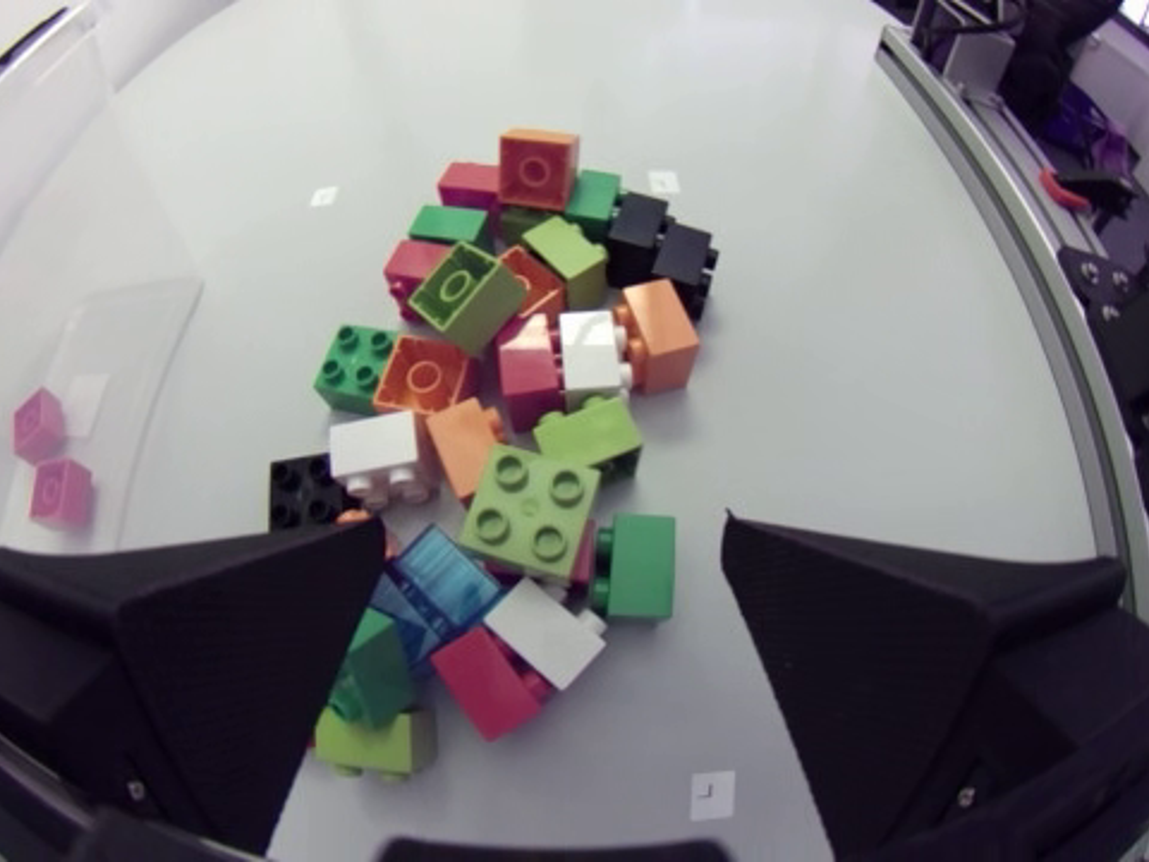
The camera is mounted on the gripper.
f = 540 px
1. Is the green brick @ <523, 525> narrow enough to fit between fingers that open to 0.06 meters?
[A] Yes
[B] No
[A]
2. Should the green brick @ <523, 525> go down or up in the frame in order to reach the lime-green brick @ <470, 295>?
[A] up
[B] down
[A]
